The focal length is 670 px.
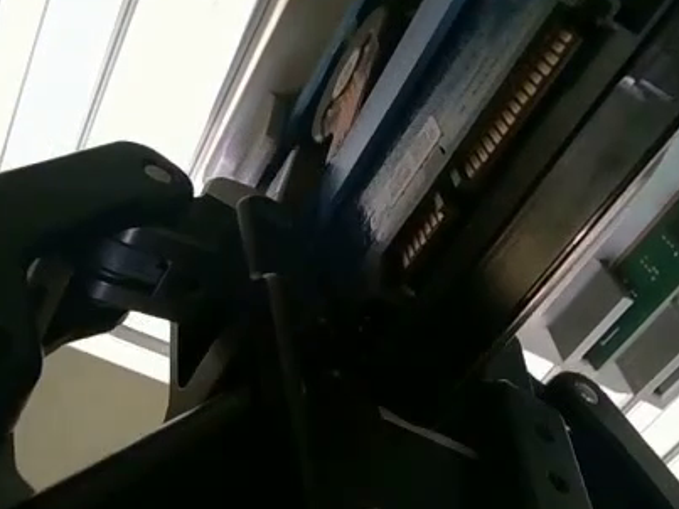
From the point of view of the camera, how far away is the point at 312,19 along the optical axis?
212mm

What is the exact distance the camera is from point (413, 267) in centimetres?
9.8

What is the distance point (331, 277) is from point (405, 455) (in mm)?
37

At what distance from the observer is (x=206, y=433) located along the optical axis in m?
0.074

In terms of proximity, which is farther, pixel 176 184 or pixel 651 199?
pixel 651 199

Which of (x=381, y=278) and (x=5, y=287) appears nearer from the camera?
(x=5, y=287)

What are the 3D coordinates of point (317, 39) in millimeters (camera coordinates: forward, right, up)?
(215, -7, 70)

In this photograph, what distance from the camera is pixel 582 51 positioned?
8.2cm

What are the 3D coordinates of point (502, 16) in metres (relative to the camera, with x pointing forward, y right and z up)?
(0.095, 0.024, 0.034)

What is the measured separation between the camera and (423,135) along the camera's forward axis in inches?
4.14

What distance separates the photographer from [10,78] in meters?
0.225

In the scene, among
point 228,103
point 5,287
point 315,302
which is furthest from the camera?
point 228,103

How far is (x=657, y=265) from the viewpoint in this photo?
0.239 m

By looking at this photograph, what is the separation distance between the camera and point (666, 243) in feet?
0.781

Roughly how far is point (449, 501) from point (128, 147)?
2.81 inches

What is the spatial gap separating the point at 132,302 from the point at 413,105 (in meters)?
0.056

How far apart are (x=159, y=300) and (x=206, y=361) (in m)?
0.012

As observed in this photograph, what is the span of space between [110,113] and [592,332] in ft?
0.625

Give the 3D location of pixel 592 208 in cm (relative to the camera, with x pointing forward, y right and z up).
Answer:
(8.5, 3.2, 0.6)

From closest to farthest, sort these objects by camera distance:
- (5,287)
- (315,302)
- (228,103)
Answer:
1. (5,287)
2. (315,302)
3. (228,103)

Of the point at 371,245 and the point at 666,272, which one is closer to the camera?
the point at 371,245

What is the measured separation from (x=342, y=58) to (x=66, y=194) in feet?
0.328

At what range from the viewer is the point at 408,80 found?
0.114 m
